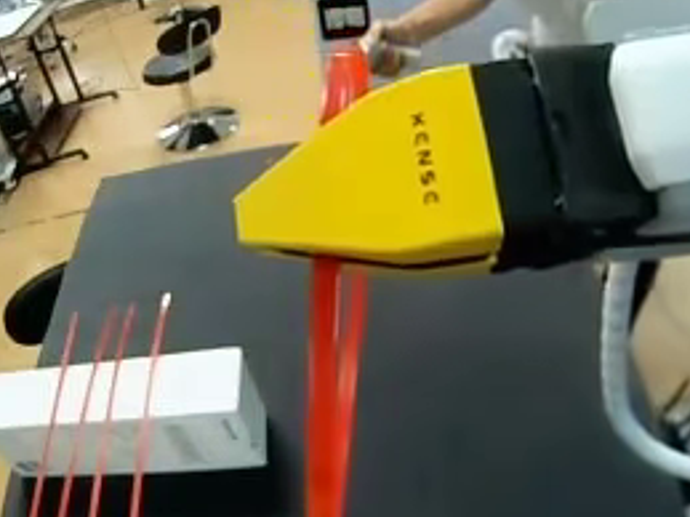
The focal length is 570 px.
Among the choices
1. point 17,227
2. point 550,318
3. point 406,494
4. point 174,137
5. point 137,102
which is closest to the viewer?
point 406,494

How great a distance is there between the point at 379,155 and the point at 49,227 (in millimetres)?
2429

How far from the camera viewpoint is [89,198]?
2286 mm

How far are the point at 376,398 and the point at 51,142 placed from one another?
2.74m

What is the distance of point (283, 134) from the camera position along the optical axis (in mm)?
2459

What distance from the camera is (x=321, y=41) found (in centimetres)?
173.2

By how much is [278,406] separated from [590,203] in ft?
1.67

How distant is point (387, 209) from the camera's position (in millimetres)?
86

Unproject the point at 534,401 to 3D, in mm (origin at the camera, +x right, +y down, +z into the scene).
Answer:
(189, 136, 525)

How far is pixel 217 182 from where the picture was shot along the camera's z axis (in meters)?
0.83

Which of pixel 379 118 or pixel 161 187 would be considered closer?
pixel 379 118

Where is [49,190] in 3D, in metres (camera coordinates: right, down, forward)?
(-1.364, -0.362, 2.376)

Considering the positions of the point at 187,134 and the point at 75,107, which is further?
the point at 75,107

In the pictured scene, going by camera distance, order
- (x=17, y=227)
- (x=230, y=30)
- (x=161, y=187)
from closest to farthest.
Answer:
(x=161, y=187) < (x=17, y=227) < (x=230, y=30)

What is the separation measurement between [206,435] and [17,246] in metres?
2.10

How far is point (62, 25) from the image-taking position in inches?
168.01

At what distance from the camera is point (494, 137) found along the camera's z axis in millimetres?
78

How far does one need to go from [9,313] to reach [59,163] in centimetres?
191.3

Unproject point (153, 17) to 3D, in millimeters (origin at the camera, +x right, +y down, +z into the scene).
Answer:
(-1441, -1923, 3936)

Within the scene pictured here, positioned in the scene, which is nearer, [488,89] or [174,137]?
[488,89]

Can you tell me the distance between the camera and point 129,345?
0.63 meters

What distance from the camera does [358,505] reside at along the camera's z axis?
46.6cm

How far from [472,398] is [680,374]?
1.22 m
